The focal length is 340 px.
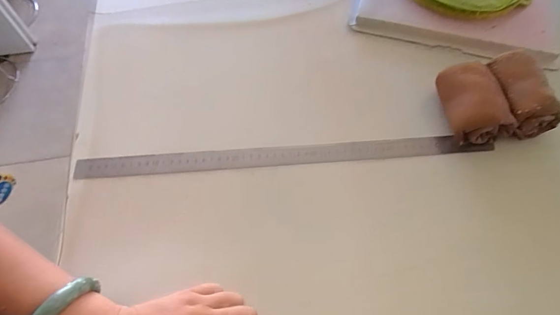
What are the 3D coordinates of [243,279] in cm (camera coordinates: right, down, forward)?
(-4.4, 14.8, 41.8)

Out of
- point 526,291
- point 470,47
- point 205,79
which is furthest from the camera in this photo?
point 205,79

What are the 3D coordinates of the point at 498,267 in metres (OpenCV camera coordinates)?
(0.249, 0.126, 0.393)

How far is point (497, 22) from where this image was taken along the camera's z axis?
534 mm

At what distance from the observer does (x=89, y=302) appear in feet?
0.92

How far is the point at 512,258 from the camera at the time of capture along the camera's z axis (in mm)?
399

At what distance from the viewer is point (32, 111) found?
1.68 meters

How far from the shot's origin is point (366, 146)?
17.55 inches

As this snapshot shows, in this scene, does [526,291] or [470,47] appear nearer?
[526,291]

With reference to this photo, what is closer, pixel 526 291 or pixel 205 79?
pixel 526 291

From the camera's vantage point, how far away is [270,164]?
17.13 inches

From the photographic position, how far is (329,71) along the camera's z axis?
1.954 feet

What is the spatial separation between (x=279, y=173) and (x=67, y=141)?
1642 millimetres

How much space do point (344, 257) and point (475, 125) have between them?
22.7 centimetres

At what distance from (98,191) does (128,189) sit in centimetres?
3.6

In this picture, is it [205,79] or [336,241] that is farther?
[205,79]

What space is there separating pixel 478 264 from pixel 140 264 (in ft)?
1.30

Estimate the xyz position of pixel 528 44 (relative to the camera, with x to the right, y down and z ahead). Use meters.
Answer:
(0.384, -0.174, 0.533)

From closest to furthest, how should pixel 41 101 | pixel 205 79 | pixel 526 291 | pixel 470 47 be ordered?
pixel 526 291 → pixel 470 47 → pixel 205 79 → pixel 41 101

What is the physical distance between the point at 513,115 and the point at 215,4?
462 millimetres

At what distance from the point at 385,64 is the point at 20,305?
54.6 centimetres

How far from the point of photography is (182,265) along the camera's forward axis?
418mm

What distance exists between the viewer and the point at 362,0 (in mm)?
581
